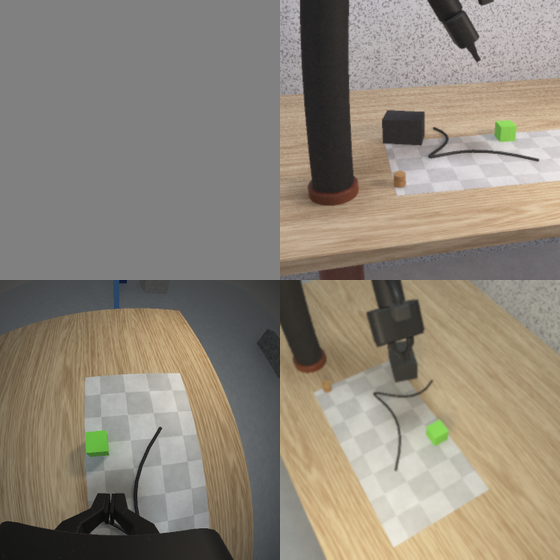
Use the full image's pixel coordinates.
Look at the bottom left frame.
I want to know how far the surface at (x=248, y=519) is from the camera. (Unit: centimeters) Tell me briefly.
Depth: 27.6 centimeters.
How far are the cube at (x=97, y=443) and the surface at (x=99, y=355) from each other, in centimeters? Answer in a sentence.
I get 24.6 centimeters.
The surface at (x=265, y=458) and the surface at (x=134, y=294): which is further from the camera? Tell me briefly.
Looks like the surface at (x=134, y=294).
need distance the surface at (x=163, y=311) to the surface at (x=248, y=519)
(Unit: centimeters) Answer in a sentence.
It comes to 69.3 centimeters.
Estimate depth: the cube at (x=97, y=443). (Unit: centimeters) Tell me briefly.
Depth: 26.9 centimeters.
Tell me the distance from the viewpoint to the surface at (x=99, y=355). (Unit: centimeters) Answer in a sentence.
The depth is 39.5 centimeters.
I'm trying to figure out if the surface at (x=209, y=426) or the surface at (x=163, y=311) is closer to the camera. Which? Answer in a sentence.
The surface at (x=209, y=426) is closer.
